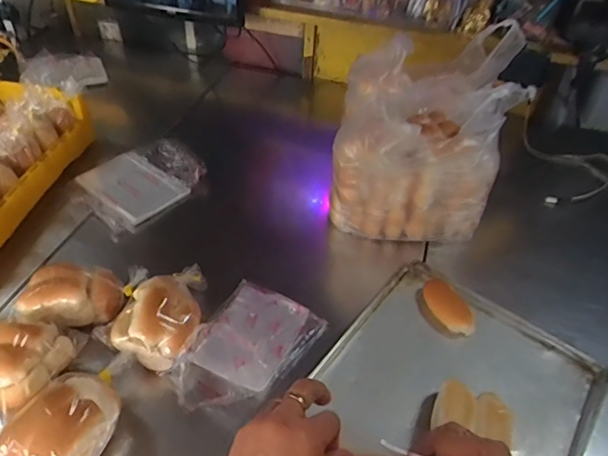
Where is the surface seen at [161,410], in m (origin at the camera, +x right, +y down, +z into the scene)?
(-0.185, 0.237, 0.623)

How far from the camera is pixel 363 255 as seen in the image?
2.943ft

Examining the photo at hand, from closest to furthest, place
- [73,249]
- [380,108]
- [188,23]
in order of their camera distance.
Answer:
[380,108], [73,249], [188,23]

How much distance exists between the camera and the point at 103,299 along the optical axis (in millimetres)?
700

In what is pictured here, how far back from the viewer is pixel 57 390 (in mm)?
566

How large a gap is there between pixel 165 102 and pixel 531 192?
1.044m

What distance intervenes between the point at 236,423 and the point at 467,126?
56.4cm

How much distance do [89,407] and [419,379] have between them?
1.394ft

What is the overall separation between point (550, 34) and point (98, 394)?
1197 mm

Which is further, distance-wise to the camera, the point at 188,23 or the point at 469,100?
the point at 188,23

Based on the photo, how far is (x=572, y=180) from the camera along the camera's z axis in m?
1.086

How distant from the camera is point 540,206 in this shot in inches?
37.93

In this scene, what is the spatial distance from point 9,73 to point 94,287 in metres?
0.776

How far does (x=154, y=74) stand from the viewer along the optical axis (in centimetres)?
147.2

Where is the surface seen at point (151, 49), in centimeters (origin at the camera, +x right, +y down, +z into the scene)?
(-44.3, -52.0, 139.9)

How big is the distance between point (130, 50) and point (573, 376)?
54.88 inches

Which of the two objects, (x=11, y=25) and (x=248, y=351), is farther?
(x=11, y=25)

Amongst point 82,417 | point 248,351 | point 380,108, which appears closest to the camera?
point 82,417

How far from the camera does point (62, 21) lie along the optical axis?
1.465 m

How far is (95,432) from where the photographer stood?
55.0cm

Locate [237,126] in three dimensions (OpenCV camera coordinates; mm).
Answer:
(-187, -285, 1349)

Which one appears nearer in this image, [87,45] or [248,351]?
[248,351]

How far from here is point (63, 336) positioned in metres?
0.640
